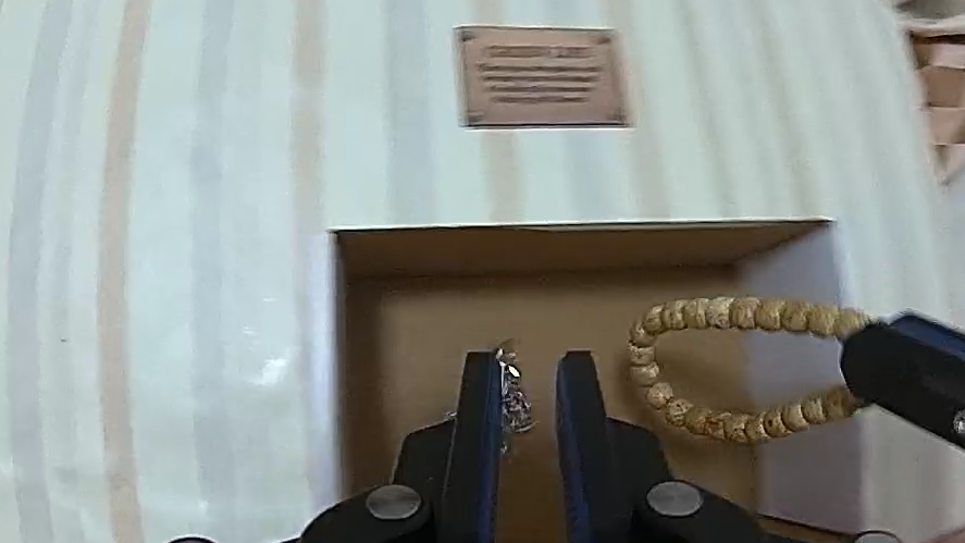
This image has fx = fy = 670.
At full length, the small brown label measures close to 2.9in.
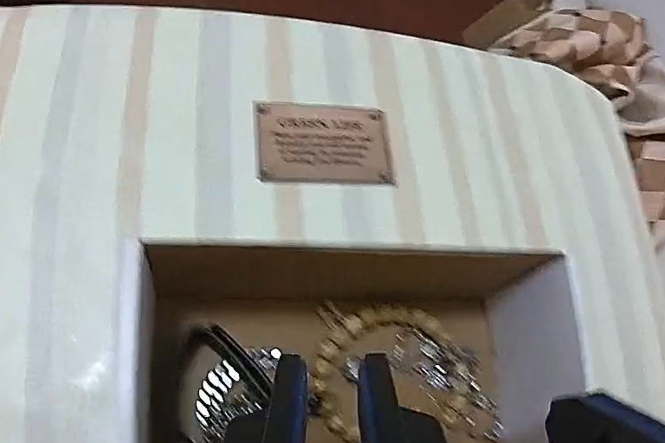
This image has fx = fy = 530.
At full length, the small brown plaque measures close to 2.9in.
